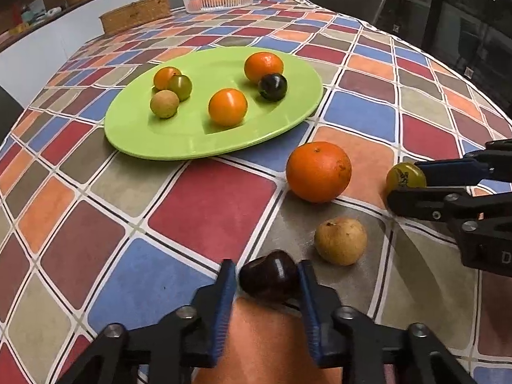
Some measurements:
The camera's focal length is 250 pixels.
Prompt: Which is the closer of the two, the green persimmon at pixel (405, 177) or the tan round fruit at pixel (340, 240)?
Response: tan round fruit

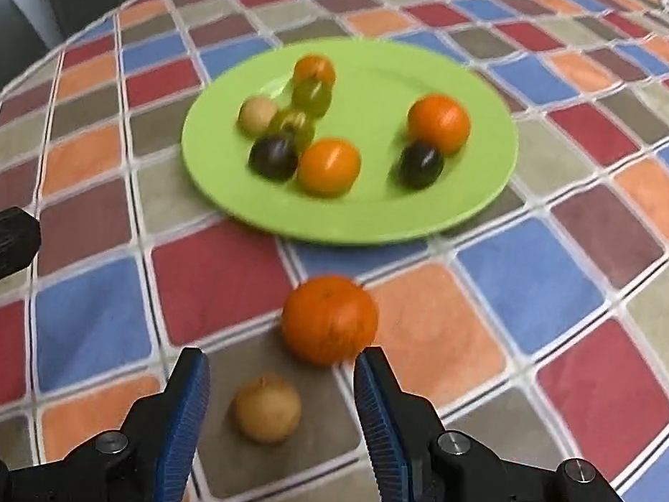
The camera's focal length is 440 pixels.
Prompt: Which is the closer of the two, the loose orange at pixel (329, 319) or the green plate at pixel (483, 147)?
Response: loose orange

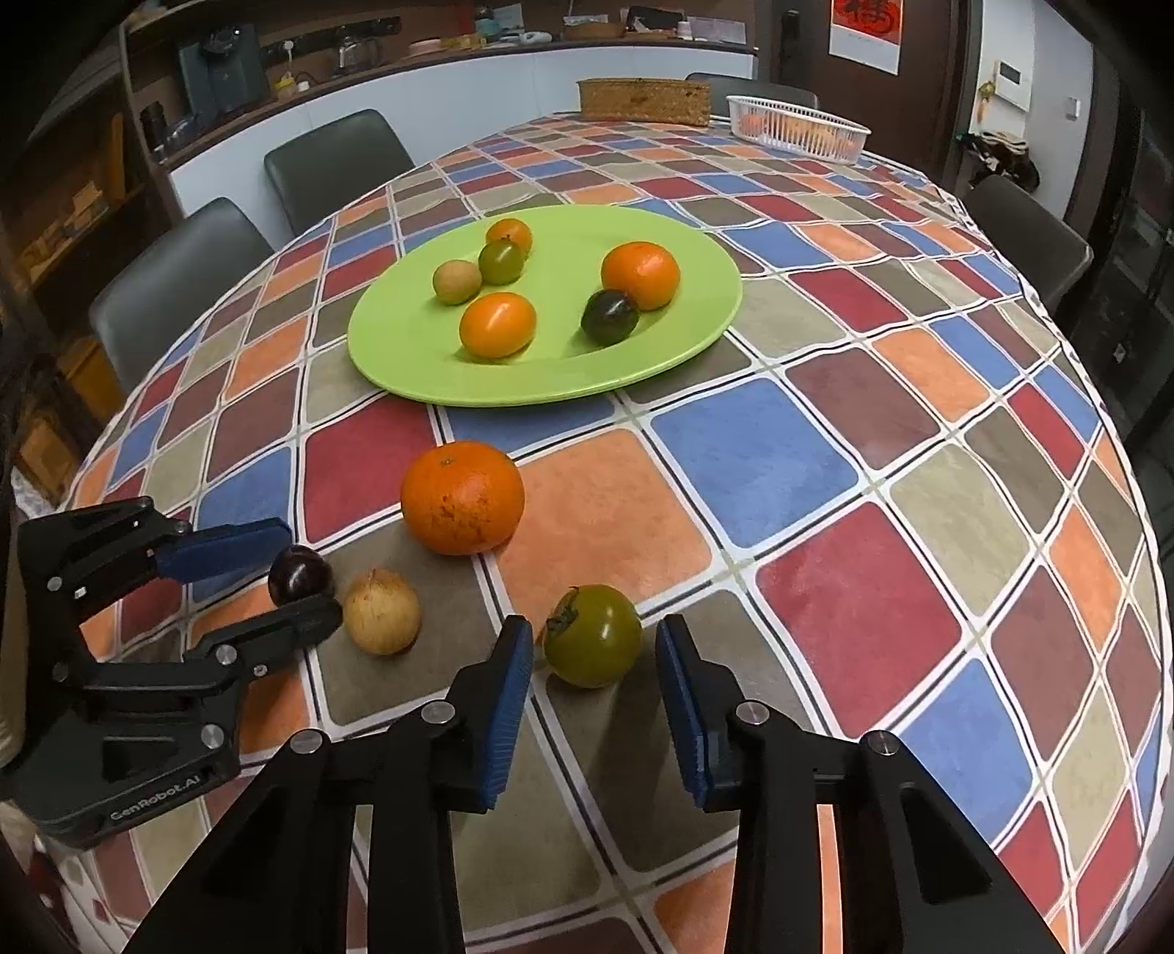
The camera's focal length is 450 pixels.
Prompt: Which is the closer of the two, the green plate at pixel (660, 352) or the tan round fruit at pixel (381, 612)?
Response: tan round fruit

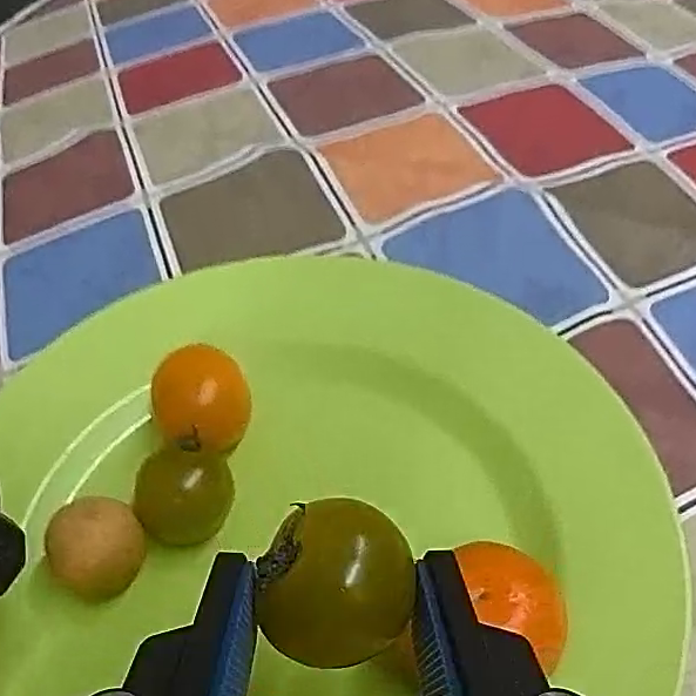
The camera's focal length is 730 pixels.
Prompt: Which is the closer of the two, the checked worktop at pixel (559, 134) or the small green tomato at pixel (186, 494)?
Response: small green tomato

